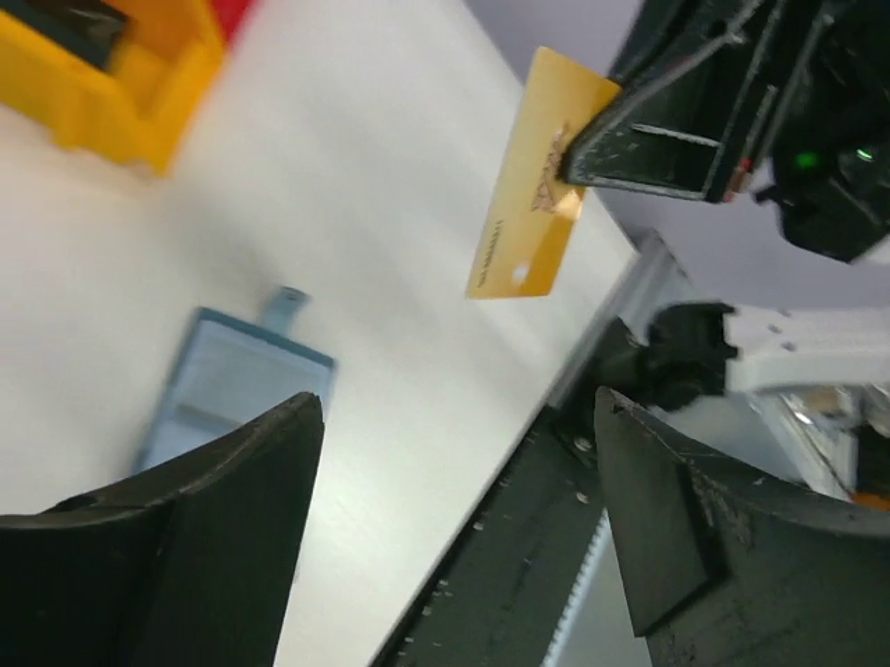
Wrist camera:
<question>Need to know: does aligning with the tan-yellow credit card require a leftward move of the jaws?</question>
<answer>no</answer>
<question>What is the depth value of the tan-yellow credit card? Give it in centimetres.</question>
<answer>19.5 cm</answer>
